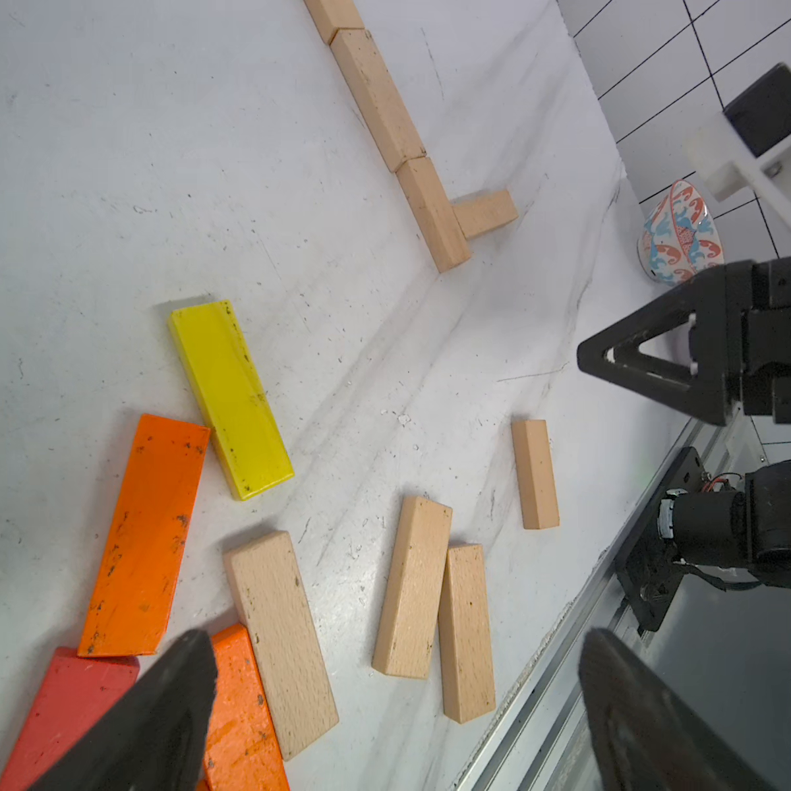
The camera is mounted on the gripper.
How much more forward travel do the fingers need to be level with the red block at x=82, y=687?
3.8 centimetres
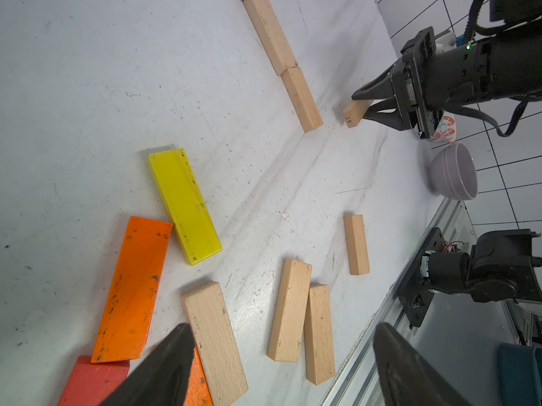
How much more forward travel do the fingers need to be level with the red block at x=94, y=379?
1.7 centimetres
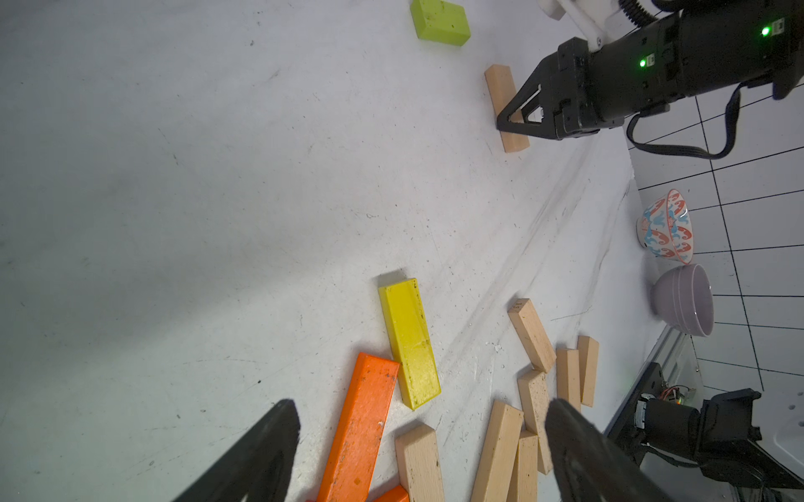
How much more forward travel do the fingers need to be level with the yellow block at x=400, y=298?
11.4 centimetres
